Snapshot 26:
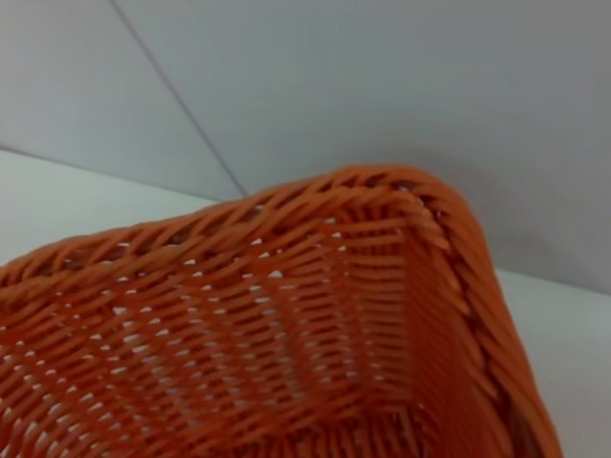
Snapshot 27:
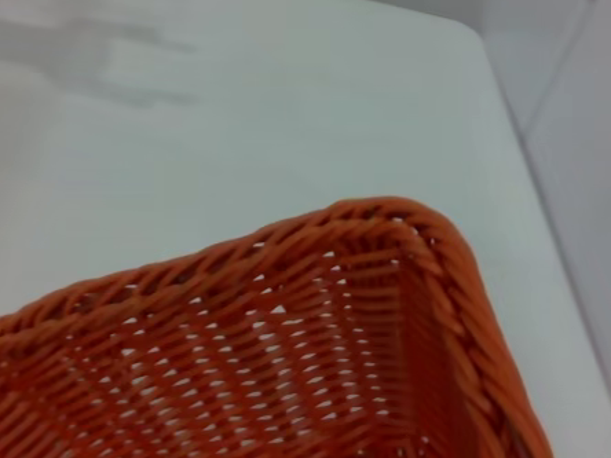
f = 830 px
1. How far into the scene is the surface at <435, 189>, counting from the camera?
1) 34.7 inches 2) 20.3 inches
2
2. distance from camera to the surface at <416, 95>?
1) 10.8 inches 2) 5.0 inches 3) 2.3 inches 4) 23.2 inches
4
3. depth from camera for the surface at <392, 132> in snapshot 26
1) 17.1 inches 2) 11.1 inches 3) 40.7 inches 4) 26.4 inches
2
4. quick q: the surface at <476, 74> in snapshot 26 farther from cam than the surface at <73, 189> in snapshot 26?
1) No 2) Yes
1
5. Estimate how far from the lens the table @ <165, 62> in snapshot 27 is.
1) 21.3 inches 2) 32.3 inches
1
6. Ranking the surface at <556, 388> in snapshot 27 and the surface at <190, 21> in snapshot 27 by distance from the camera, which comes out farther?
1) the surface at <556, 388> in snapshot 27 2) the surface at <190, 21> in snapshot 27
2
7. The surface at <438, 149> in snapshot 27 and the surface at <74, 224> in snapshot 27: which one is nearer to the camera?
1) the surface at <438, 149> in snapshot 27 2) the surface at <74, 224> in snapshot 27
2
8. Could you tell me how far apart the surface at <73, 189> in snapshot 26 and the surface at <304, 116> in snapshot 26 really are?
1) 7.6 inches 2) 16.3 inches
1
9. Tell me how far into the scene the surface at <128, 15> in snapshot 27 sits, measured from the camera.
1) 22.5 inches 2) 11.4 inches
1
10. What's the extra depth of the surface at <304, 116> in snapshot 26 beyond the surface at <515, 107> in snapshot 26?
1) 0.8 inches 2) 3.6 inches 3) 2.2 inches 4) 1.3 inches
3
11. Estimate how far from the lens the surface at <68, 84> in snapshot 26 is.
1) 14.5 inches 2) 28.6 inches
1
